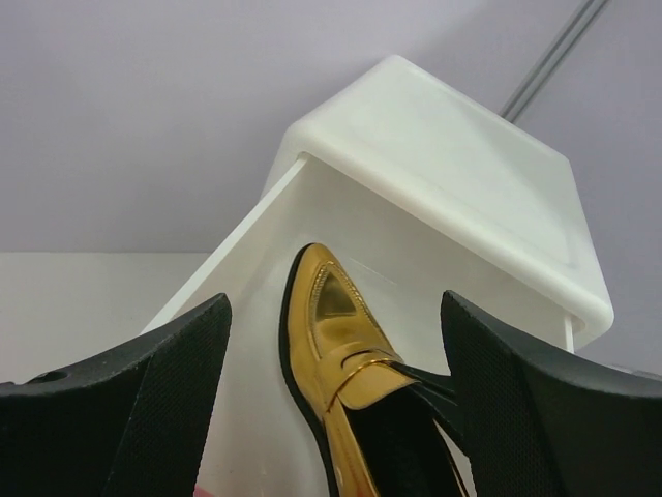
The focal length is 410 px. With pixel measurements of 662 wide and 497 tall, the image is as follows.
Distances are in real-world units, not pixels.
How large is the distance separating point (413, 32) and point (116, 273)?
64.9 cm

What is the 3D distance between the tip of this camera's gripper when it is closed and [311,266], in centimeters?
21.3

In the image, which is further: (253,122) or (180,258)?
(180,258)

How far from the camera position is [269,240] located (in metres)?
0.394

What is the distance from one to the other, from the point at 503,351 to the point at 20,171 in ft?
2.311

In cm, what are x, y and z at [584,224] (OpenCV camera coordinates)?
(29.7, -3.1, 48.0)

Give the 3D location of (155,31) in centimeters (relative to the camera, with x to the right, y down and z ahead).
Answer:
(-22.8, -27.5, 50.5)

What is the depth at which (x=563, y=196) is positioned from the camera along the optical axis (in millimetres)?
514

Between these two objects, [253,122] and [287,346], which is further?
[253,122]

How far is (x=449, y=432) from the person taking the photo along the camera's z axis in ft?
0.779

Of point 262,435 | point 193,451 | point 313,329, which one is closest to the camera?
point 193,451

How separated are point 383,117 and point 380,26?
9.65 inches

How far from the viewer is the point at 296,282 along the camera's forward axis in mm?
360

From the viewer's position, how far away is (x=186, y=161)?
2.167 ft

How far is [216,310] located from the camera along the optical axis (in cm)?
13.2

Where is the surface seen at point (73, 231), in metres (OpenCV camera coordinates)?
(-0.449, -0.032, 0.686)

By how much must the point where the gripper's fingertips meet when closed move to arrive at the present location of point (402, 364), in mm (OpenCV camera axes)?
(47, 60, 127)

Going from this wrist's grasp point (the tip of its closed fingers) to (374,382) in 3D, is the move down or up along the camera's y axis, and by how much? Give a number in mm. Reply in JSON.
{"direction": "down", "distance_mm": 67}

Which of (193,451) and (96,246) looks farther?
(96,246)

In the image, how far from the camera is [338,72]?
63.6 centimetres

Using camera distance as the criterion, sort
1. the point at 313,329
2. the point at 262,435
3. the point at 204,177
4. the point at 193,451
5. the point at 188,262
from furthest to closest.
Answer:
the point at 188,262 > the point at 204,177 > the point at 262,435 > the point at 313,329 > the point at 193,451

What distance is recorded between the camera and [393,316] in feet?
1.641

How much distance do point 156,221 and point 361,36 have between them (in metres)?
0.470

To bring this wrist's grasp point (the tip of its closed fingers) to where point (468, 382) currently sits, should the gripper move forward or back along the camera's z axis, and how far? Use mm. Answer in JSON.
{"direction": "back", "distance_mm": 33}

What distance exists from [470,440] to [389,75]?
53.9 centimetres

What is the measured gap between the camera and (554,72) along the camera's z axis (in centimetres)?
76.5

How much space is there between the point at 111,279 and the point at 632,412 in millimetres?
793
